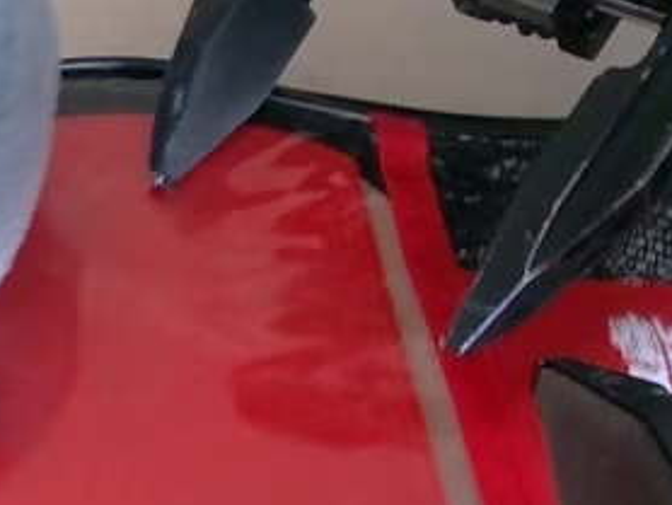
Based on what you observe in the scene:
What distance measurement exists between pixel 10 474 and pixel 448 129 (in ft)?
0.431

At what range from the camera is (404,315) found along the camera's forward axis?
21.2cm

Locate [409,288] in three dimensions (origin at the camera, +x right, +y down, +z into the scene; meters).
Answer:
(0.016, 0.008, 0.216)

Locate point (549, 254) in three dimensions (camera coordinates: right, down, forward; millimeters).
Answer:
(37, 1, 176)

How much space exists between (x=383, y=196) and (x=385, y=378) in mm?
46

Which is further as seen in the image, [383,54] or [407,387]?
[383,54]

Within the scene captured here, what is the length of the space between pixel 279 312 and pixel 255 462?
3.6 cm

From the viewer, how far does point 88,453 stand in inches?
7.20

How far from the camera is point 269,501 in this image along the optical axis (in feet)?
0.608

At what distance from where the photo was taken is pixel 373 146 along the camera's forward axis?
23.3 centimetres

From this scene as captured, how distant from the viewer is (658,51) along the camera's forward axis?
0.180m

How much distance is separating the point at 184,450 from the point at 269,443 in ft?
0.057

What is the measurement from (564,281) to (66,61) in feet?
0.459

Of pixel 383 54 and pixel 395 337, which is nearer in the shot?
pixel 395 337

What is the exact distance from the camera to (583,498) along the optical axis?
0.110 meters

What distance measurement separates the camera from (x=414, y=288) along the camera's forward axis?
216mm

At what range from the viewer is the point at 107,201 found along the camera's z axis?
8.70 inches

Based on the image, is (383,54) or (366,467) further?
(383,54)

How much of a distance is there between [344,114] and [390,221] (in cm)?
3.1

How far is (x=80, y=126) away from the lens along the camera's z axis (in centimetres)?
23.4

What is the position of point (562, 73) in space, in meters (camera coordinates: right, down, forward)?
(0.064, -0.051, 0.298)
